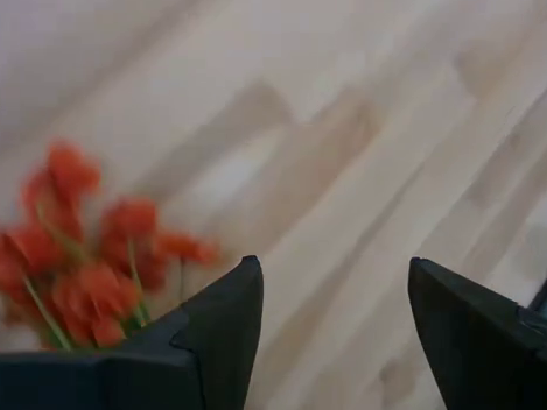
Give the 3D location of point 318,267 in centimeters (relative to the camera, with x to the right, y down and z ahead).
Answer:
(3.3, 4.5, 26.9)

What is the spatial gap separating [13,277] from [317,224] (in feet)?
0.571

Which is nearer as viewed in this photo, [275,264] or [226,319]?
[226,319]

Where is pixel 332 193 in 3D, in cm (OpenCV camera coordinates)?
(4.3, -0.8, 27.1)

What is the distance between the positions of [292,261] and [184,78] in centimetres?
13.6

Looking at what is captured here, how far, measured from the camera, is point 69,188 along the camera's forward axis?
207mm

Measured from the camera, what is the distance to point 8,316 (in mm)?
191

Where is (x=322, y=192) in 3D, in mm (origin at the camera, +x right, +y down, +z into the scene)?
(35, -9, 267)

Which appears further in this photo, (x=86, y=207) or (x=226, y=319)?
(x=86, y=207)

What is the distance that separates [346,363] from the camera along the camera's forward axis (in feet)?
0.921

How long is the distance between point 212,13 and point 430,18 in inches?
7.07

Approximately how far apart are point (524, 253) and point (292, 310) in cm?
25.1

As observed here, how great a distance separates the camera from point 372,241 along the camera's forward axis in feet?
0.934

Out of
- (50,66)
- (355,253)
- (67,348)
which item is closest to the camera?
(67,348)

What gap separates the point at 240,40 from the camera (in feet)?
0.793

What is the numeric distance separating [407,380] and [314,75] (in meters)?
0.253

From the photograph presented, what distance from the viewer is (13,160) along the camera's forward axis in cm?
20.2

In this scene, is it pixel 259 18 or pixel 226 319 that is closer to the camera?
pixel 226 319

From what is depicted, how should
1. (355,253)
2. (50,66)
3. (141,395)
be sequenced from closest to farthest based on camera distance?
(141,395), (50,66), (355,253)

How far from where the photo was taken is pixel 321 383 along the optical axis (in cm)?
27.3

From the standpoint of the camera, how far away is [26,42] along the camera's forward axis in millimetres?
202

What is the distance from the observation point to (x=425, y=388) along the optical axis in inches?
12.21

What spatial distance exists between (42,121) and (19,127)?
1.1 centimetres
